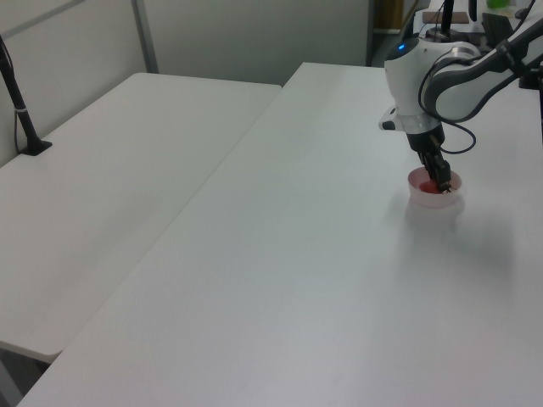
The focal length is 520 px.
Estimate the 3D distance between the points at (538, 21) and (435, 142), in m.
0.319
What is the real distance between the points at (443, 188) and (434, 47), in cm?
33.1
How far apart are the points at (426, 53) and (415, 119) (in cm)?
13.2
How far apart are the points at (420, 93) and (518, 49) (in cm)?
20.6
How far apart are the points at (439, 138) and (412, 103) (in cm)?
11.1
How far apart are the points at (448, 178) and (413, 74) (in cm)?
26.3
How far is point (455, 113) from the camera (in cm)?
91.7
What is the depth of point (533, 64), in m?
0.854
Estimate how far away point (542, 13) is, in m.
0.821
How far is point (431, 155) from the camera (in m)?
1.106
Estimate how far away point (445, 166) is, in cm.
109.1
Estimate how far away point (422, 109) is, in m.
1.031
